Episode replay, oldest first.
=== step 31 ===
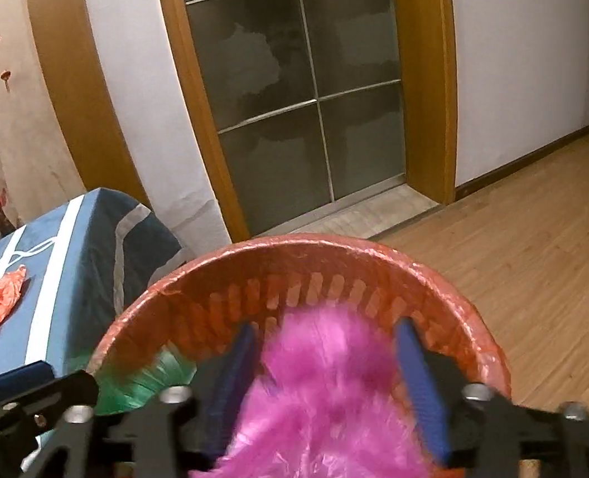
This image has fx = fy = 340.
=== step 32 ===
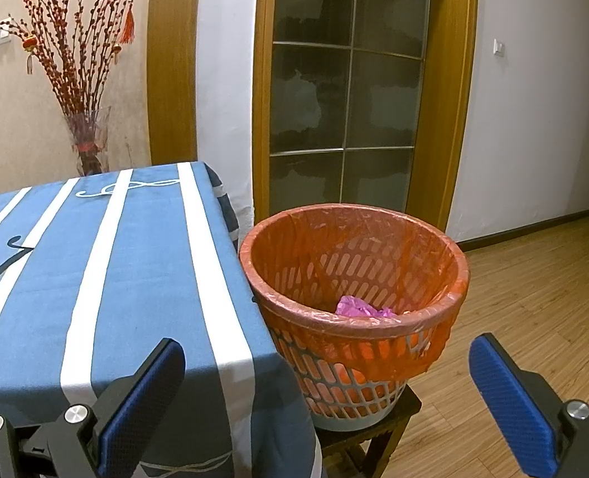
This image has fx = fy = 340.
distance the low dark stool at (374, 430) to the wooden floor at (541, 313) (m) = 1.44
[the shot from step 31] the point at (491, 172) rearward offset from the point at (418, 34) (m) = 0.42
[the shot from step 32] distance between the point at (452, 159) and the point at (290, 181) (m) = 0.82
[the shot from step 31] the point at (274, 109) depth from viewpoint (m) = 1.31
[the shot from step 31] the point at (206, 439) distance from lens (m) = 0.06
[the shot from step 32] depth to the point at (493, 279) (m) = 1.67
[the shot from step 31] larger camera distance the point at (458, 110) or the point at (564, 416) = point at (458, 110)
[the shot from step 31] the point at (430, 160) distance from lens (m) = 1.51
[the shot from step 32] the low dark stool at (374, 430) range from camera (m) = 0.48
